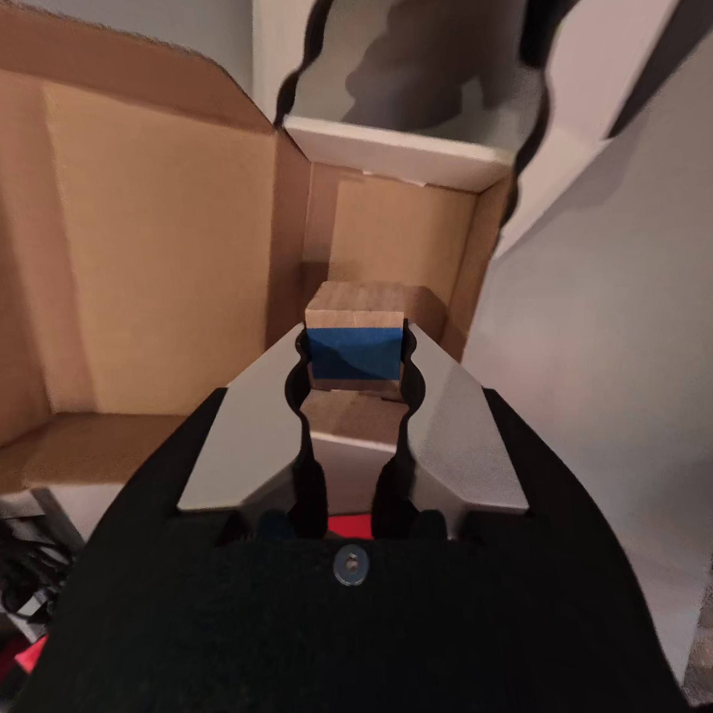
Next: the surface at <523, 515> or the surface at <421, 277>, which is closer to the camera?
The surface at <523, 515>, I think.
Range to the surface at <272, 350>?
It's roughly 11.2 centimeters from the lens.
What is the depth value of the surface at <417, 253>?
Around 18.8 centimeters.
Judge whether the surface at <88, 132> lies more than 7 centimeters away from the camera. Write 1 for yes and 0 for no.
1
